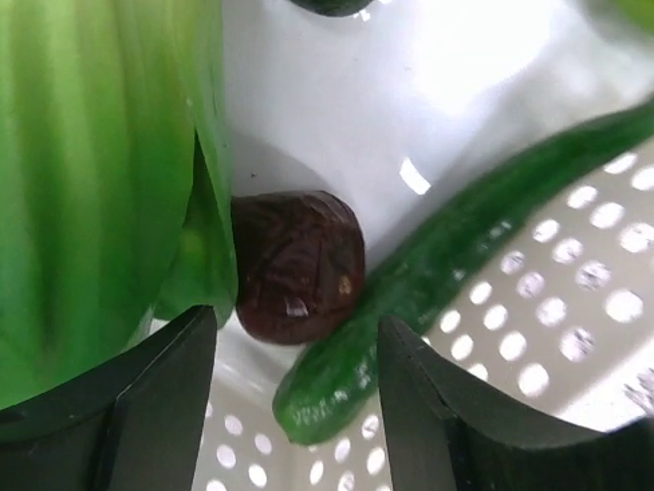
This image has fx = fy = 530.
- what is distance of the point at x=406, y=273 to the camera
Use centimeters.
= 17.6
- How far is the point at x=406, y=273 located from the point at x=517, y=299 in centimeters?
= 3.7
- Can you tell how far the point at x=530, y=109 is from the camera in centimeters?
= 18.0
- What's the z-distance of the point at x=268, y=188 from the camera in centimeters?
= 19.0
- What's the depth to the point at x=355, y=224 in centimeters?
= 17.2
- Depth estimate for the point at x=428, y=93, please. Use centimeters.
= 17.7
- How far away from the viewer does the point at x=517, y=299 sit in centimeters?
= 15.4
